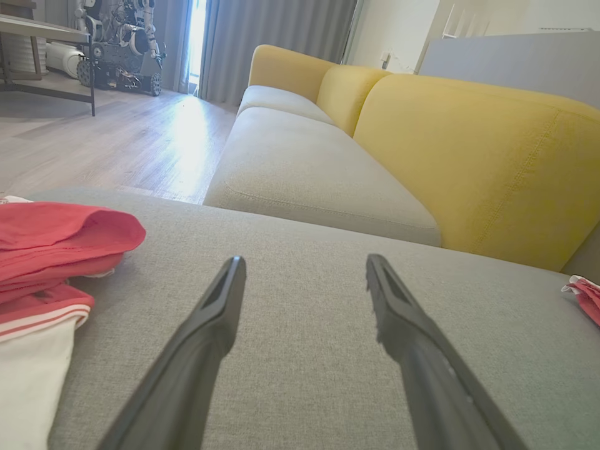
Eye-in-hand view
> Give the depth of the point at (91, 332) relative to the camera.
22.2 cm
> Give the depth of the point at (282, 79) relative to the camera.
270.2 cm
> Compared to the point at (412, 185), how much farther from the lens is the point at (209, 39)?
224.7 cm
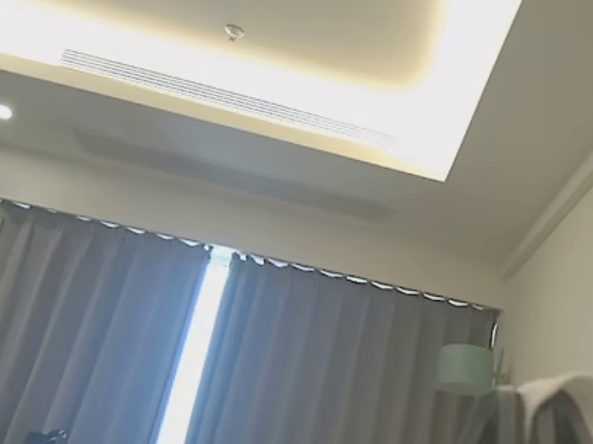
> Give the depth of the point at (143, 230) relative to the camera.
413.9 cm
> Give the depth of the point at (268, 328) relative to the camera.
397.0 cm
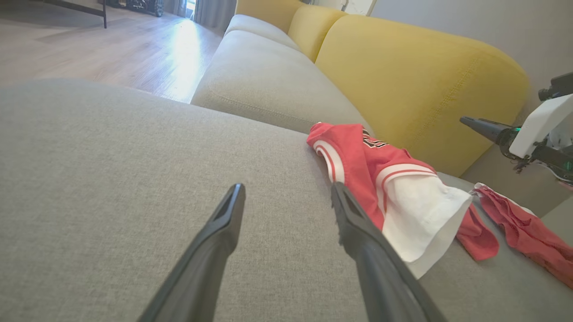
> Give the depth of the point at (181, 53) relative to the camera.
171.7 cm
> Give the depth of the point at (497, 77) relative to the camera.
53.7 cm
